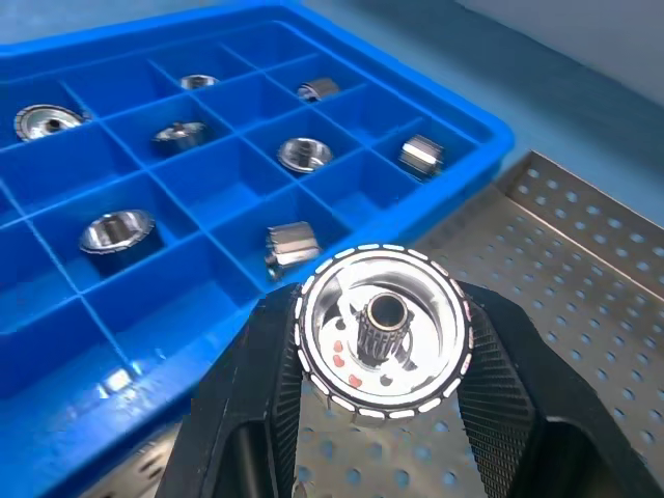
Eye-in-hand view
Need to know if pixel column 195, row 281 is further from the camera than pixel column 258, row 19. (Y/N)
N
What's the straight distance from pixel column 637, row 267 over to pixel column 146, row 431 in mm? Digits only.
307
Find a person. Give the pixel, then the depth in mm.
Not in this picture
